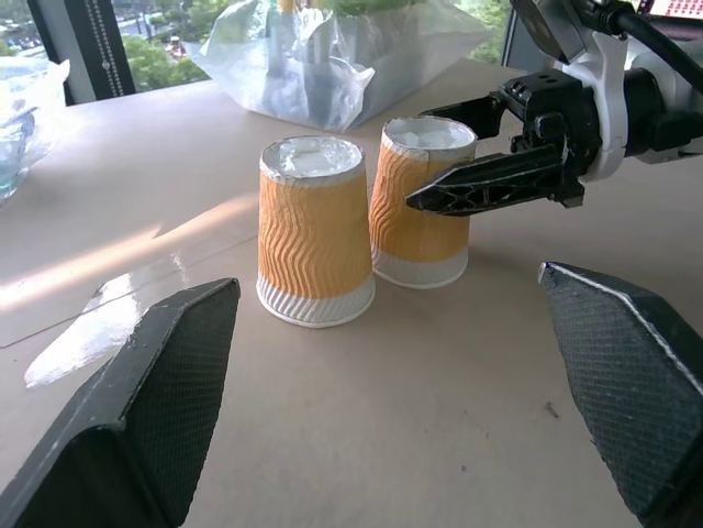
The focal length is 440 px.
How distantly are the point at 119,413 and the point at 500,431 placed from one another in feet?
0.566

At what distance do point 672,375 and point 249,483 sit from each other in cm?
15.5

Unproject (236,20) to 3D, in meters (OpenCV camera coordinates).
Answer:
(-0.122, -0.260, 0.454)

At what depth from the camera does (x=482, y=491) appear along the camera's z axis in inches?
6.59

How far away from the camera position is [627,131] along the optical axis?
0.707 feet

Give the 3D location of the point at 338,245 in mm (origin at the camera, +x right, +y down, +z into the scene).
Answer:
(-7, -10, 223)

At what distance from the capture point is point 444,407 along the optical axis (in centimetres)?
20.0

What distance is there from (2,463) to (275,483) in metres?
0.112

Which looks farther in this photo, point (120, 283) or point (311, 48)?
point (311, 48)

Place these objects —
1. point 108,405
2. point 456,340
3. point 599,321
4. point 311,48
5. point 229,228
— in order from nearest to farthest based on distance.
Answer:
point 108,405 < point 599,321 < point 456,340 < point 229,228 < point 311,48

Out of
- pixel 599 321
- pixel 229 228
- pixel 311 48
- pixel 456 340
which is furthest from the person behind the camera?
pixel 311 48

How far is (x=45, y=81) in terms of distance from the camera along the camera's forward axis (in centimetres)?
41.9

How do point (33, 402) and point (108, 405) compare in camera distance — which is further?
point (33, 402)

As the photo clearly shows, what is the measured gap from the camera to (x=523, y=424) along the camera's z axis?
194 mm

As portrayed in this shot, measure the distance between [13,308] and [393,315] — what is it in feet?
0.736

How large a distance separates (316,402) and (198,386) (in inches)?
5.23

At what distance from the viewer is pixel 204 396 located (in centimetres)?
7.9

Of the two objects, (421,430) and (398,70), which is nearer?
(421,430)

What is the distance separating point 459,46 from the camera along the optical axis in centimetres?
58.4

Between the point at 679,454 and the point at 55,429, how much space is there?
86mm

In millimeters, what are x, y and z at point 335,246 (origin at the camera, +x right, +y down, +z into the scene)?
(-9, -9, 223)

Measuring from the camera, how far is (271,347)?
0.750 feet

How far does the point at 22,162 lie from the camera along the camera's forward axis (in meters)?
0.371
